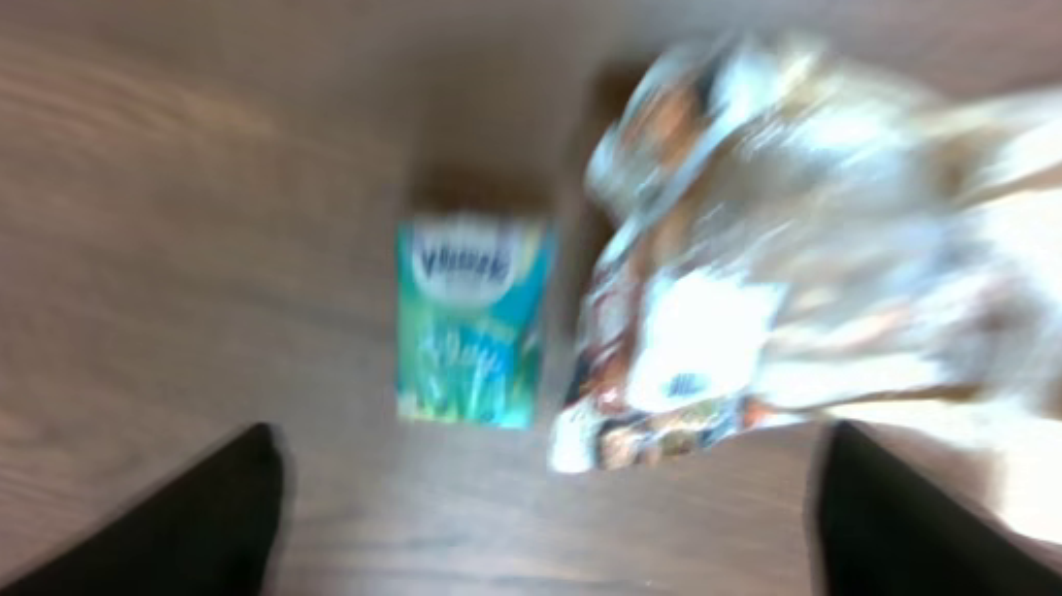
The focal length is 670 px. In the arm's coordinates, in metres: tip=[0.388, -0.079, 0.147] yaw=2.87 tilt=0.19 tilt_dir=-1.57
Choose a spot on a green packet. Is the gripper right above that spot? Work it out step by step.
Green packet: at (475, 258)
Spot straight below the gripper: (536, 207)
Offset right in the image: about -0.020 m
Offset up in the image: about -0.011 m
Image right, in the arm's axes = (cos(yaw), sin(yaw)) = (cos(2.87), sin(2.87)) = (-0.963, 0.268)
Image up, in the arm's axes = (-sin(yaw), cos(yaw)) = (-0.268, -0.963)
Move = offset right * image right + offset up * image up = -0.020 * (-0.963, 0.268) + (-0.011) * (-0.268, -0.963) = (0.022, 0.005) m
New position = tip + move = (0.388, -0.079) + (0.022, 0.005) = (0.410, -0.074) m
Length of the move = sqrt(0.022^2 + 0.005^2) = 0.023 m
Lined up (within 0.02 m)? 0.023 >= 0.02, so no
